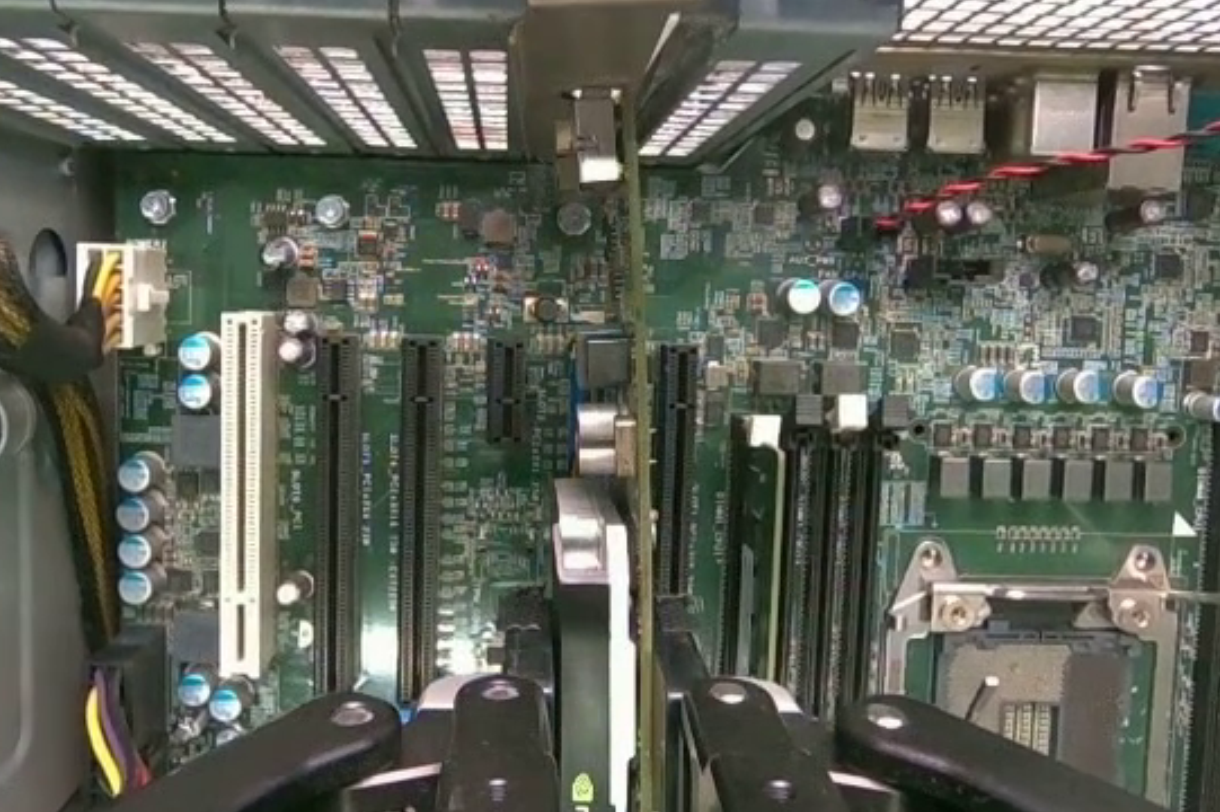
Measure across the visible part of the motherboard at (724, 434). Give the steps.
Real size ≈ 27.3 cm
Edges: (119, 408), (1210, 455)
Size in pixels = √((1210 − 119)² + (455 − 408)²) = 1092 px
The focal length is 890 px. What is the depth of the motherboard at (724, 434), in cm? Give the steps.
Distance from the camera = focal length × real size / size in pixels = 890 × 27.3 / 1092 = 22.2 cm
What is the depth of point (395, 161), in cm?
21.4
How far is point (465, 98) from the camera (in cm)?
15.0
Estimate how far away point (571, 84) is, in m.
0.14
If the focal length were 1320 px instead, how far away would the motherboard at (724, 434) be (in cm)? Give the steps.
Distance from the camera = focal length × real size / size in pixels = 1320 × 27.3 / 1092 = 33.0 cm
